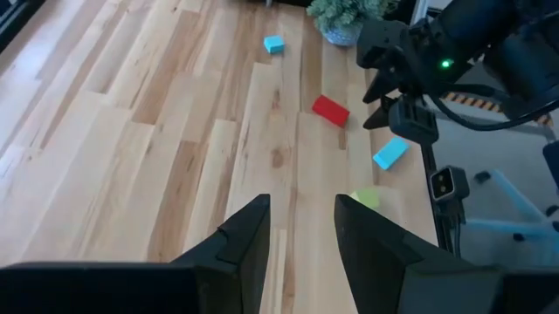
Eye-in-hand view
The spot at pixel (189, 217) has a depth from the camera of 37.8 cm.
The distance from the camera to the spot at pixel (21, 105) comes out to 41.9 cm.
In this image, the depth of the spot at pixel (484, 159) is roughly 165.8 cm.
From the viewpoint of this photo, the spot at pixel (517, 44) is 26.6 cm away.
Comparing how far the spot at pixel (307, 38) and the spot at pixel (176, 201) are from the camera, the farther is the spot at pixel (307, 38).
